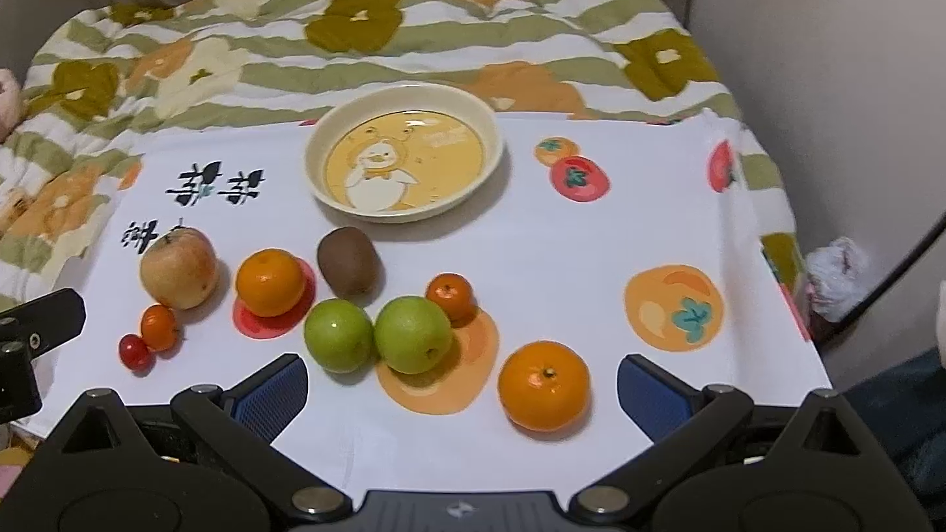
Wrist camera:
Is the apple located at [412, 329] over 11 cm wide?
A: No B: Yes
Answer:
A
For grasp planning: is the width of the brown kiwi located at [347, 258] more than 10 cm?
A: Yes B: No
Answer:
B
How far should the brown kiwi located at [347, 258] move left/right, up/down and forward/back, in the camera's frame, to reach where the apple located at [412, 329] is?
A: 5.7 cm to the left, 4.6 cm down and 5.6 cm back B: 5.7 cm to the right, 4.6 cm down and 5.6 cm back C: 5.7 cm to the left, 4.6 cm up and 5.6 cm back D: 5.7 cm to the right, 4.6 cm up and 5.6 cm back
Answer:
B
